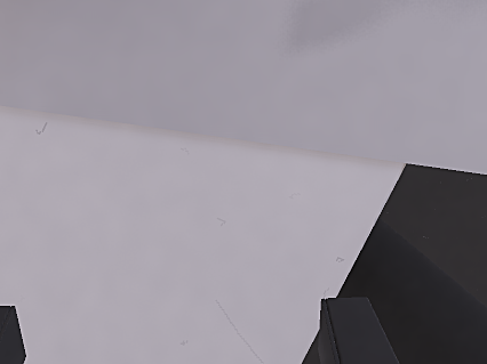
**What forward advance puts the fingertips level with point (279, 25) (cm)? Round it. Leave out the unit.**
10

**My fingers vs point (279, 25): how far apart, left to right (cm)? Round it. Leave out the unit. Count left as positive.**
-3

